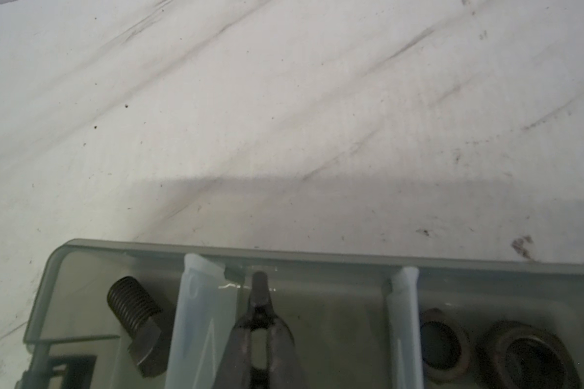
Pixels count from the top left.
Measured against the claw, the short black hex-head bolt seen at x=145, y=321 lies left.
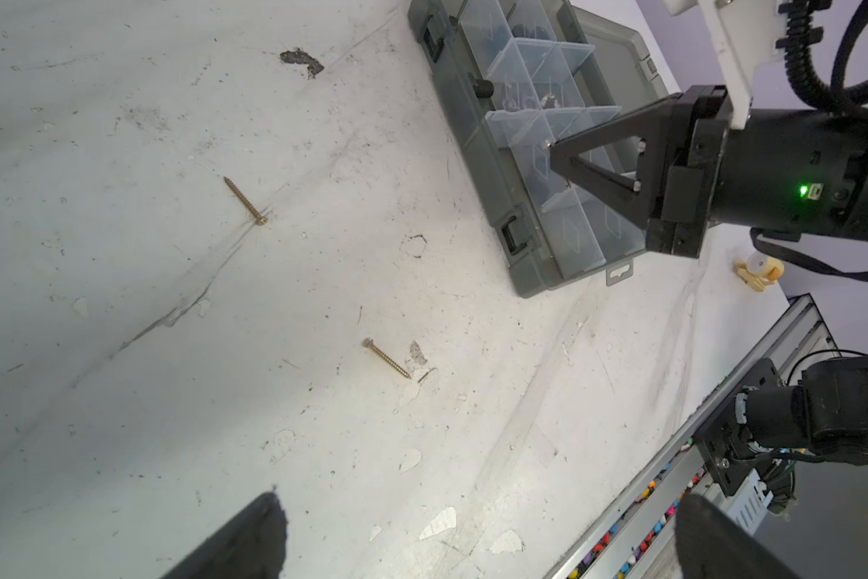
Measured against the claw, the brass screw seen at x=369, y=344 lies left.
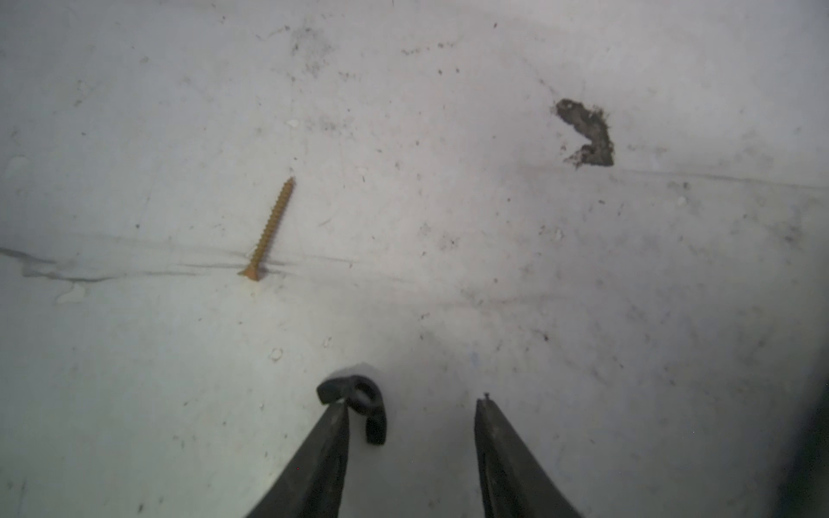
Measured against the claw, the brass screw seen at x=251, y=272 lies left.
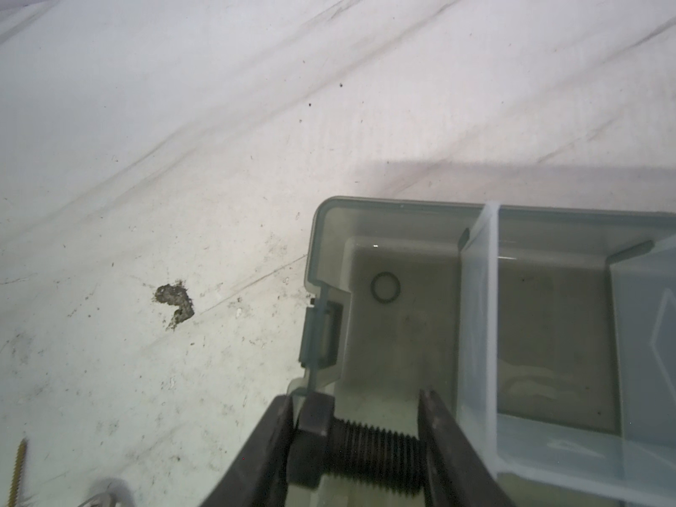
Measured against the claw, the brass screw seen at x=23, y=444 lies left.
